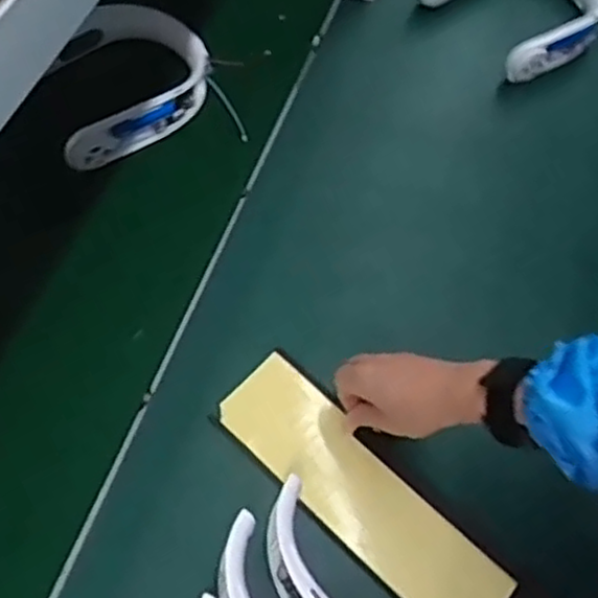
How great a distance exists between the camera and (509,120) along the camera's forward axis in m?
0.892

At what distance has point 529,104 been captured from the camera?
910mm

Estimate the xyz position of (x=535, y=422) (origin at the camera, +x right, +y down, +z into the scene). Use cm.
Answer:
(14.9, 7.7, 47.8)

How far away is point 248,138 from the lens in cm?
82.4

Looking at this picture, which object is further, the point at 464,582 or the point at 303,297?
the point at 303,297

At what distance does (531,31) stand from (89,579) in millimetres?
791

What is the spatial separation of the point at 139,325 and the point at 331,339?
0.182 meters

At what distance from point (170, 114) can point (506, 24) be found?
0.450m

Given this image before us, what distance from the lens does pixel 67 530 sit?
0.602 metres

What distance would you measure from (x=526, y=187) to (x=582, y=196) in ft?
0.206

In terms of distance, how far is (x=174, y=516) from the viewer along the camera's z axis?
1.994 ft

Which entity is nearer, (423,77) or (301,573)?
(301,573)

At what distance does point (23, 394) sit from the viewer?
2.071ft

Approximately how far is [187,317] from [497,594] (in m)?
0.350

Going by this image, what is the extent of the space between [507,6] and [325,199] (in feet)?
1.319

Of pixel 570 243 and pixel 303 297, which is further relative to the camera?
pixel 570 243

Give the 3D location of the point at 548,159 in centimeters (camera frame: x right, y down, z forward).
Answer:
(30.0, -16.9, 88.9)

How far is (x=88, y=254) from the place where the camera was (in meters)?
0.721

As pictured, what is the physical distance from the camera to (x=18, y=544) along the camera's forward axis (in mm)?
589

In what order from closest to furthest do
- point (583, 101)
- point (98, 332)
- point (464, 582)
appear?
point (464, 582) → point (98, 332) → point (583, 101)

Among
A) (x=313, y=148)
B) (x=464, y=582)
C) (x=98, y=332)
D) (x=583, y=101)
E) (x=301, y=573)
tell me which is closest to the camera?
(x=301, y=573)

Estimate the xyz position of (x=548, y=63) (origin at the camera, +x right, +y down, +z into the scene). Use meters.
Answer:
(0.304, -0.288, 0.890)

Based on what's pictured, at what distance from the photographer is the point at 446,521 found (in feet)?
2.058
